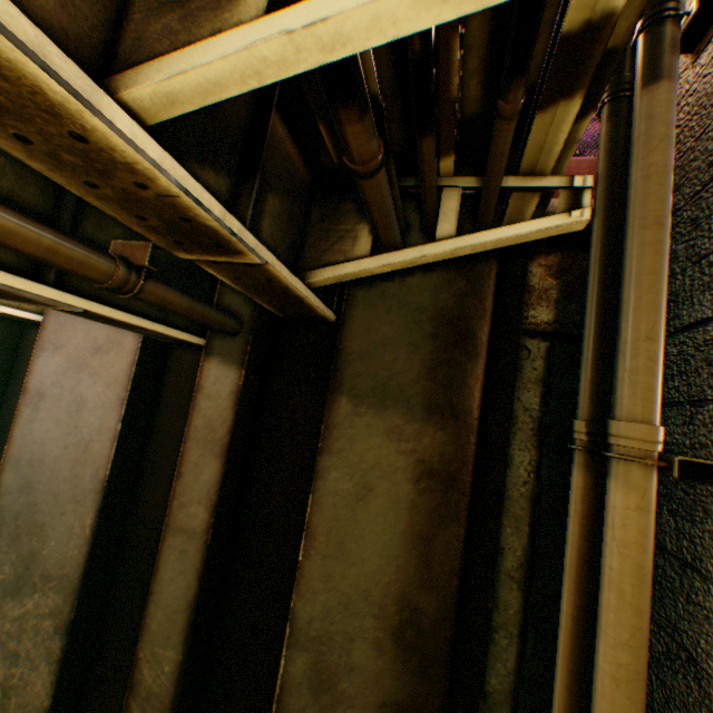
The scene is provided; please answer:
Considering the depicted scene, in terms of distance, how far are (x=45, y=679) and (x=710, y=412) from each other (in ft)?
19.6

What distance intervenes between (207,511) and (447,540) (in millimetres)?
2254

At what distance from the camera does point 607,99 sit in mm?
2637

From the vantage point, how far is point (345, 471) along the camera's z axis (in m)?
3.22

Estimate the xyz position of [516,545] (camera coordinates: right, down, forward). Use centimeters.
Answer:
(159, 188, 355)

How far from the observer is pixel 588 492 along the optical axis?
224 cm

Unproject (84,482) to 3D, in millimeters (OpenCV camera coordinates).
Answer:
(-2950, 1370, 3861)

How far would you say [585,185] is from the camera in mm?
2645

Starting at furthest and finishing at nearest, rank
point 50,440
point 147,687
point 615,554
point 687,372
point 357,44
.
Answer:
point 50,440 > point 147,687 > point 687,372 > point 615,554 > point 357,44

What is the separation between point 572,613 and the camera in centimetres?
217

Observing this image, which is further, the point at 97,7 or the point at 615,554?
the point at 615,554

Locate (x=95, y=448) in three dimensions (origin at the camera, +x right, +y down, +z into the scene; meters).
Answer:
(-2.86, 1.01, 3.90)

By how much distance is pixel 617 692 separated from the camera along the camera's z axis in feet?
5.36

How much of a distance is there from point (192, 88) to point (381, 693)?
4070mm

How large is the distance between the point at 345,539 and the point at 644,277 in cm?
287

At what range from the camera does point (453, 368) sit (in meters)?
3.16

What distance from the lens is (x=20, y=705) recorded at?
11.8ft

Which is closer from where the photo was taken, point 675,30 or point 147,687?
point 675,30

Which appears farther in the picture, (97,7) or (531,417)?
(531,417)

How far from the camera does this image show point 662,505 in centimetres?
200

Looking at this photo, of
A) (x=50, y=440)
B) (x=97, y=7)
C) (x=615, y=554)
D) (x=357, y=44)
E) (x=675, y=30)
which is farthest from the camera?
(x=50, y=440)

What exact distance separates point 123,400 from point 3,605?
252 centimetres

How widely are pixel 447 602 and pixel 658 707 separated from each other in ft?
4.67
